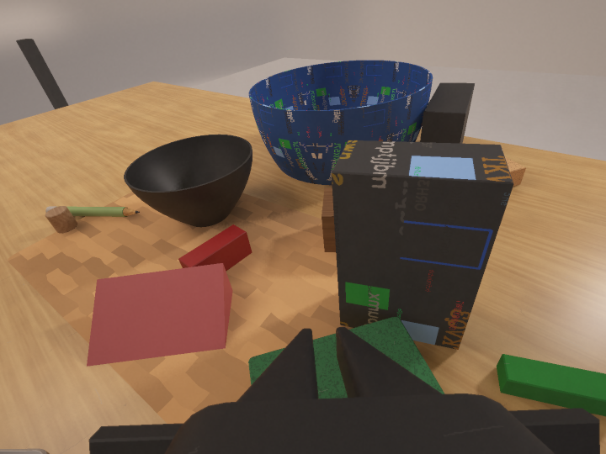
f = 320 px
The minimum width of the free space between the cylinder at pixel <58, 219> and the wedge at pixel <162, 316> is 186 mm.
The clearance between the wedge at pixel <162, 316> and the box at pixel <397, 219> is 96 mm.
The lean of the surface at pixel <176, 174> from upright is 30 degrees.
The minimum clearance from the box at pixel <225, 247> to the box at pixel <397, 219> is 117 mm.
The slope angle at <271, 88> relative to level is 87 degrees.
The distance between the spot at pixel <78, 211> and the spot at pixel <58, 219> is 35 mm.
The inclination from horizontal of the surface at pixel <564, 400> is 90 degrees.
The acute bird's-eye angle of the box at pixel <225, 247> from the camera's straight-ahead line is 48 degrees.
